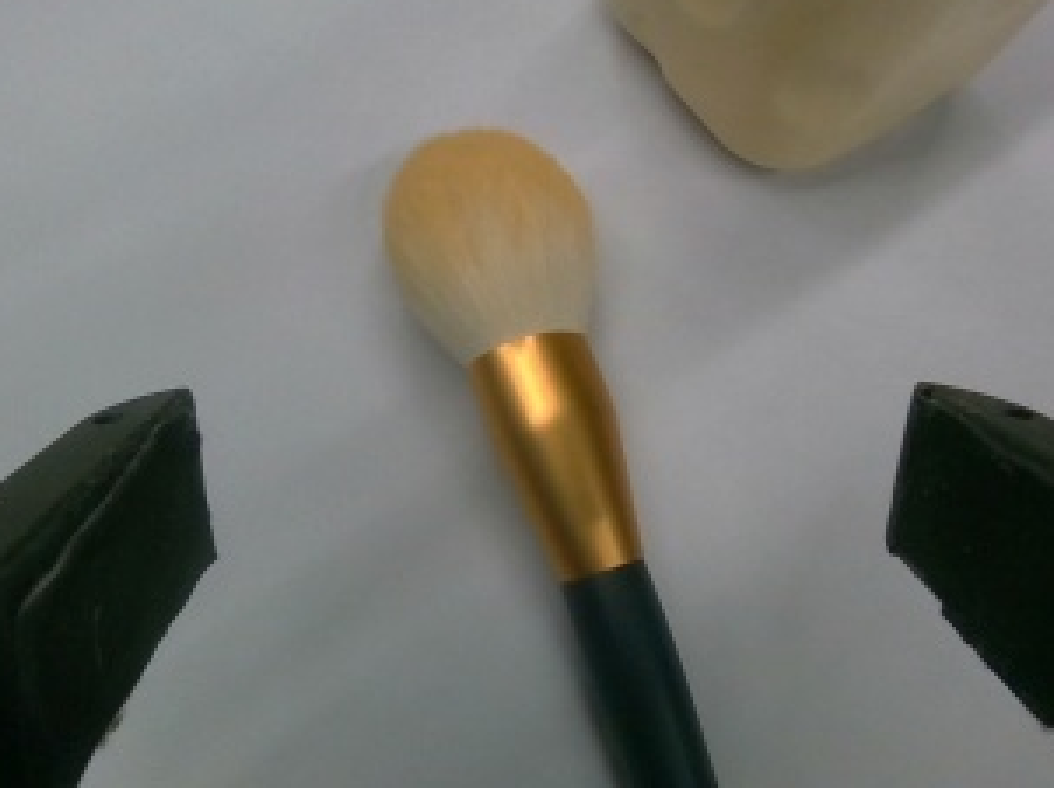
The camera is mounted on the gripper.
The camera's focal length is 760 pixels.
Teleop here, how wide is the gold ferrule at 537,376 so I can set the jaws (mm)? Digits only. 22
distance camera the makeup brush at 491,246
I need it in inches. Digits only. 5.7
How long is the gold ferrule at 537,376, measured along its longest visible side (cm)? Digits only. 4.5
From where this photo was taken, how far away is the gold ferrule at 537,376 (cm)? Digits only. 14.3
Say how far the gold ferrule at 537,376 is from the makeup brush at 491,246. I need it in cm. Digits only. 2.6
